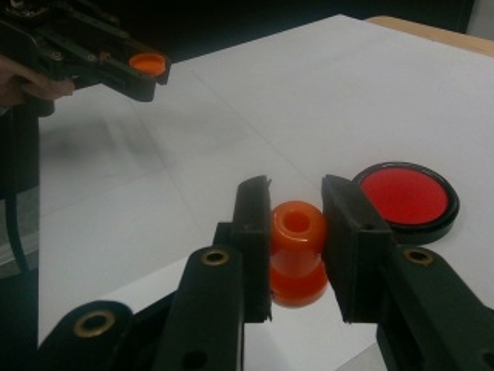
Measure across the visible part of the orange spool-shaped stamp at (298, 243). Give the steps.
Physical span: about 3.0 cm
Opposite edges: (298, 201), (298, 305)
Span in the image = 305 - 201 = 104 px
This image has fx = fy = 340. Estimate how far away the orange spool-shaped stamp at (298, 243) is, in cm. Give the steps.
Distance from the camera = focal length * physical span / span in the image = 340 * 3.0 / 104 = 9.8 cm
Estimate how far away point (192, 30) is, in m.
0.570
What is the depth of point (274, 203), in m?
0.251
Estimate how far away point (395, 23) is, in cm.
56.9
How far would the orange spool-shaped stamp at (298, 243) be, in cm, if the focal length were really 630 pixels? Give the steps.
Distance from the camera = focal length * physical span / span in the image = 630 * 3.0 / 104 = 18.2 cm
